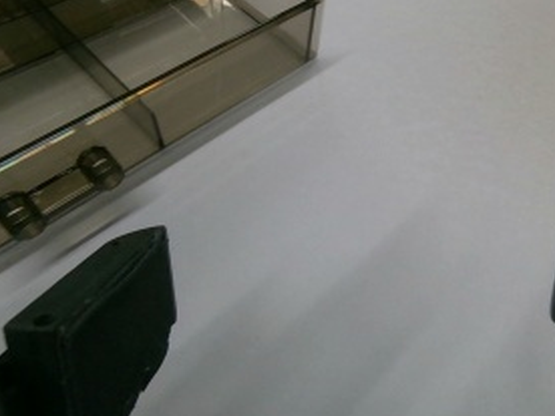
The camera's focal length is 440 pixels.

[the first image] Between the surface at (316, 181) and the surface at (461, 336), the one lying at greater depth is the surface at (316, 181).
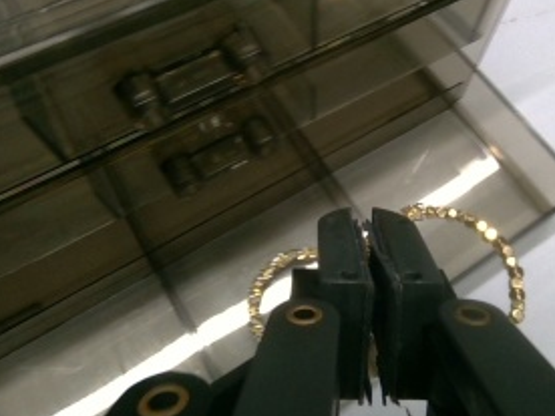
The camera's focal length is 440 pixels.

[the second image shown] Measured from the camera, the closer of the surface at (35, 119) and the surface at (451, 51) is the surface at (35, 119).
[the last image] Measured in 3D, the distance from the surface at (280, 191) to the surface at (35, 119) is 4.0 in.
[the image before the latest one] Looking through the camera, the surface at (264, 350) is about 5.0 in away.
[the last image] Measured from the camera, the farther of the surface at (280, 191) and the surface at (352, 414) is the surface at (280, 191).
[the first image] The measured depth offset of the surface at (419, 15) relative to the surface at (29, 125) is 1.8 in.
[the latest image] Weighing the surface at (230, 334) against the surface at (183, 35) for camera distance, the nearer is the surface at (183, 35).
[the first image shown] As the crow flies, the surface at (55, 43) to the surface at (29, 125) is 1.6 in.
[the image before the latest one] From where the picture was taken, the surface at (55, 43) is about 7.2 in away.
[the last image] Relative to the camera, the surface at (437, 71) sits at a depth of 7.6 in.
